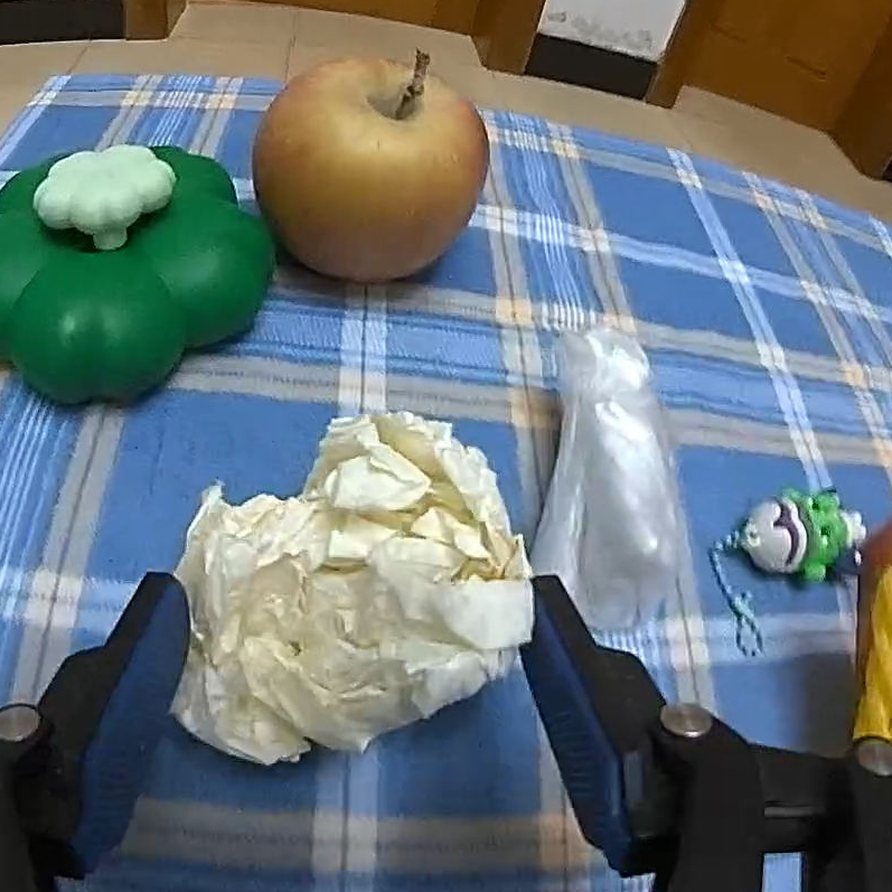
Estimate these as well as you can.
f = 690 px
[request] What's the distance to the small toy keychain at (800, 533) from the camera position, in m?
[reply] 0.157 m
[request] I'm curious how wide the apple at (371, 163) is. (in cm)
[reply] 6.7 cm
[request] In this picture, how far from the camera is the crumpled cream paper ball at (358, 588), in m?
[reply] 0.109 m
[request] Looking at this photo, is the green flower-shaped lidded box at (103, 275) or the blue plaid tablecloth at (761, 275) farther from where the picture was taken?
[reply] the blue plaid tablecloth
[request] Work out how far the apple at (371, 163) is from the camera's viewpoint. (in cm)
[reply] 17.1 cm
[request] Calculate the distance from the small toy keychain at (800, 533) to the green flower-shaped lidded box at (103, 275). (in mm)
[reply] 196 mm
